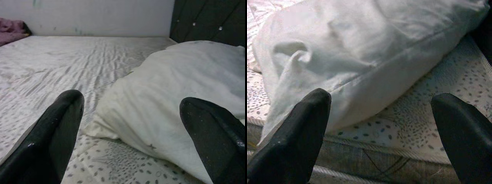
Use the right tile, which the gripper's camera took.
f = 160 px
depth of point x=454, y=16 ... 11.9in
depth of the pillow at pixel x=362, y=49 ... 6.7in
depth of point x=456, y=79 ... 13.3in
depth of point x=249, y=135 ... 10.7in
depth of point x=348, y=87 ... 6.0in
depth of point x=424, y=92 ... 12.2in
